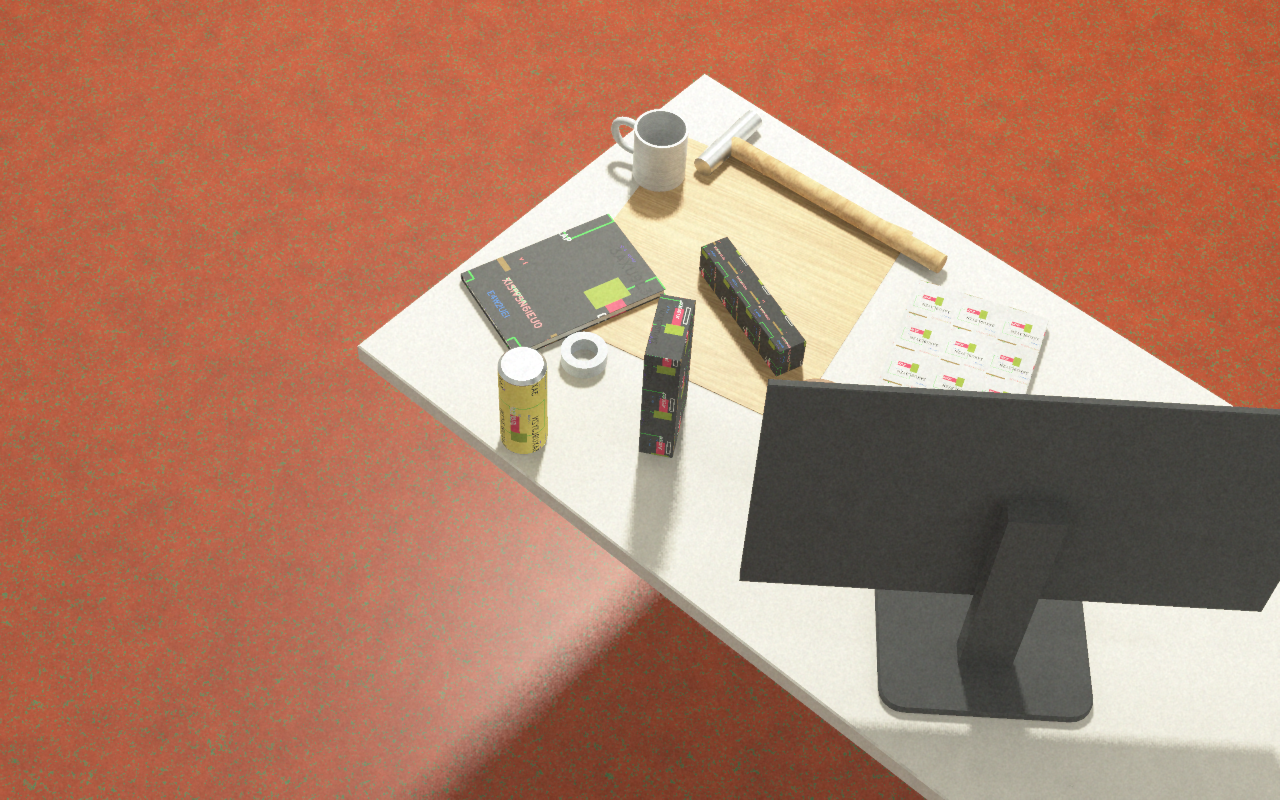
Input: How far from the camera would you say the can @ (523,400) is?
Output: Around 1.99 m
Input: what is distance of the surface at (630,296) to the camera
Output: Around 2.20 m
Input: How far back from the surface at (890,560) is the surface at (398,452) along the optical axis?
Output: Around 1.11 m
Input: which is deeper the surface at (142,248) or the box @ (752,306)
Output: The surface at (142,248)
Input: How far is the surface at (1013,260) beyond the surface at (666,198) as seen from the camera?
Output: Around 0.90 m
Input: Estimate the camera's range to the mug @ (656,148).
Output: Around 2.25 m
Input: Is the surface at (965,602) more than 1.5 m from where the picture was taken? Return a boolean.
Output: True
